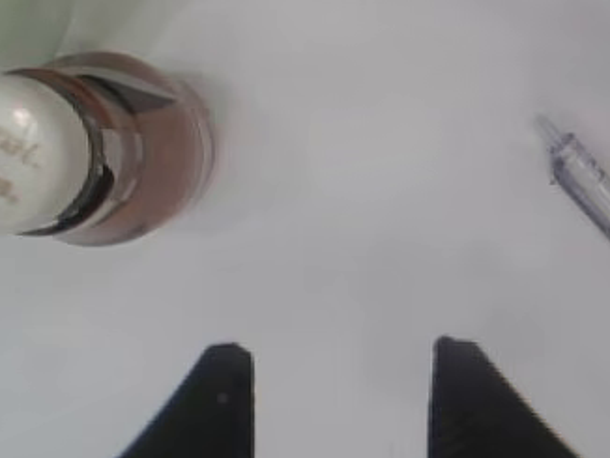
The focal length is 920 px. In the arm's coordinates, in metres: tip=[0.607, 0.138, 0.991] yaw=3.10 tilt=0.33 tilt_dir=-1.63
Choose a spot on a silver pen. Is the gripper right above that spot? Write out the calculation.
Silver pen: at (577, 171)
Spot straight below the gripper: (327, 231)
Error right in the image ≈ 0.091 m
Error up in the image ≈ 0.024 m
Image right, in the arm's axes = (cos(yaw), sin(yaw)) = (cos(3.10), sin(3.10)) = (-0.999, 0.042)
Image up, in the arm's axes = (-sin(yaw), cos(yaw)) = (-0.042, -0.999)
Move = error right × image right + error up × image up = 0.091 × (-0.999, 0.042) + 0.024 × (-0.042, -0.999) = (-0.092, -0.020) m
New position = tip + move = (0.607, 0.138) + (-0.092, -0.020) = (0.515, 0.118) m
Length of the move = √((-0.092)² + (-0.020)²) = 0.094 m
Lined up (within 0.02 m)? 0.094 ≥ 0.02, so no
